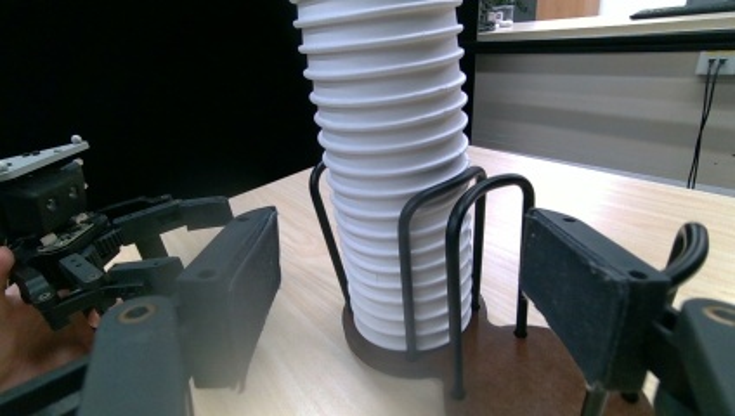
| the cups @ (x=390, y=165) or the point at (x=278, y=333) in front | The cups @ (x=390, y=165) |
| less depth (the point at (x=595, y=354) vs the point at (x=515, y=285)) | The point at (x=595, y=354) |
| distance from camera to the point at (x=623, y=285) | 61 mm |
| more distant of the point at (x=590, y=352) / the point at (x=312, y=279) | The point at (x=312, y=279) |
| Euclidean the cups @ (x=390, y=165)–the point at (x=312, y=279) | 196 mm |
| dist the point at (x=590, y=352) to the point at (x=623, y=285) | 19 mm |
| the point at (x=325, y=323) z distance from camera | 302 mm |
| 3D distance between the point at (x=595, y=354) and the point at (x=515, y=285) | 257 mm |
